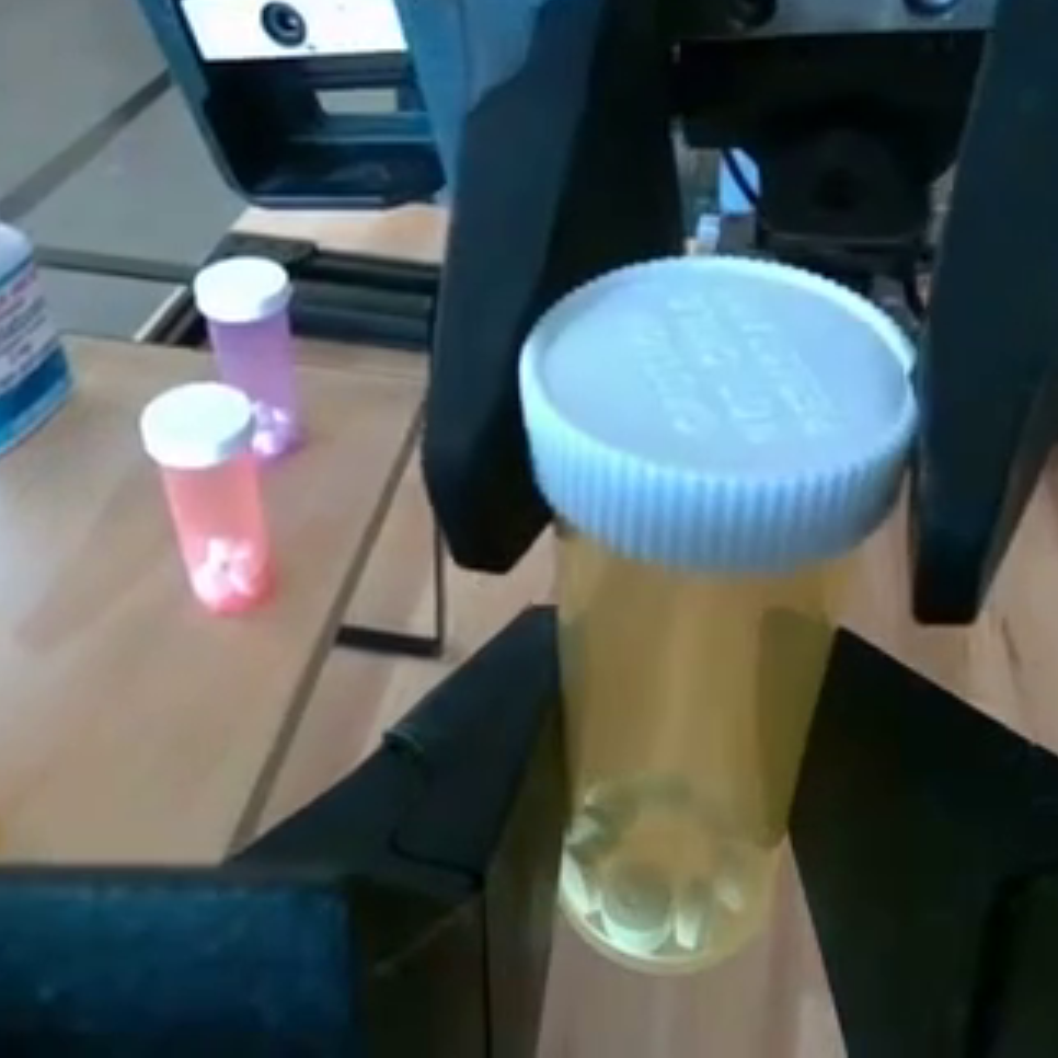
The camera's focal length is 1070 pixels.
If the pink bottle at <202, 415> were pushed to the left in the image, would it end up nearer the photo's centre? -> no
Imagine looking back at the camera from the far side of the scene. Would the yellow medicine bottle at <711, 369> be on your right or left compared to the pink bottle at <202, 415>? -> left
